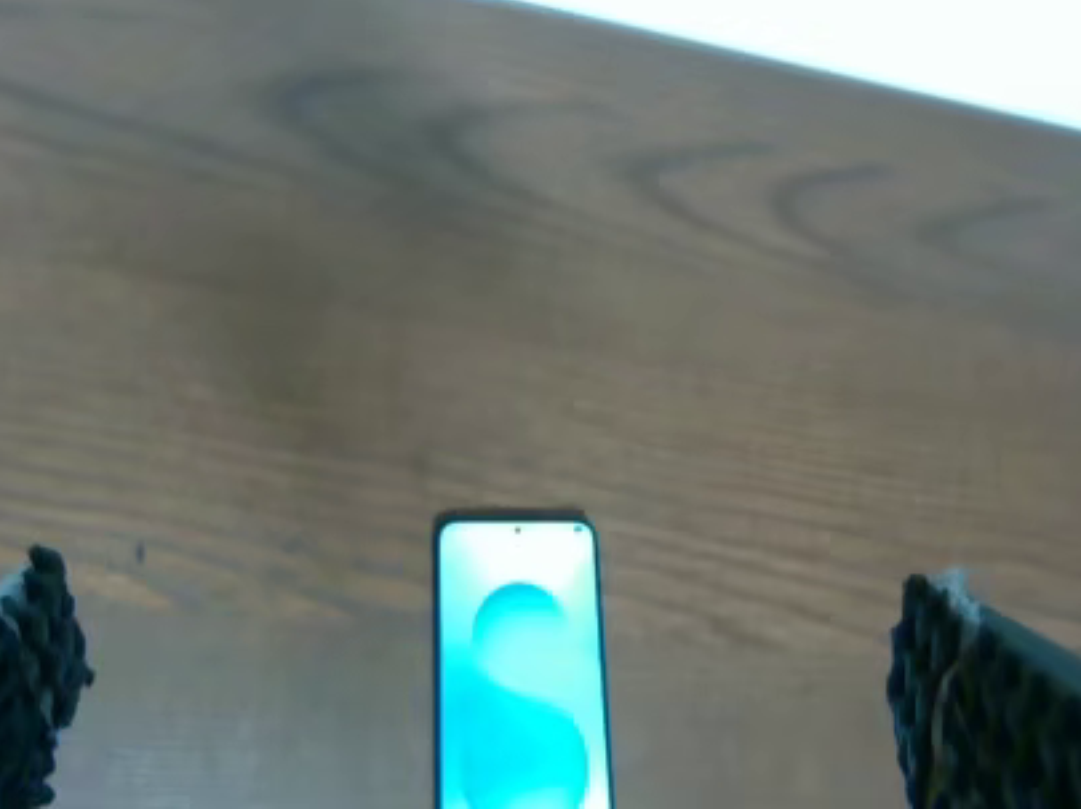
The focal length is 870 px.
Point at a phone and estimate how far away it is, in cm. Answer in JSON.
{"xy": [521, 647], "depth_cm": 37.3}
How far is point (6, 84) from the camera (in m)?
0.412
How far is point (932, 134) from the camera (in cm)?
55.7
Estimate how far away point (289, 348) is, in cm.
40.2
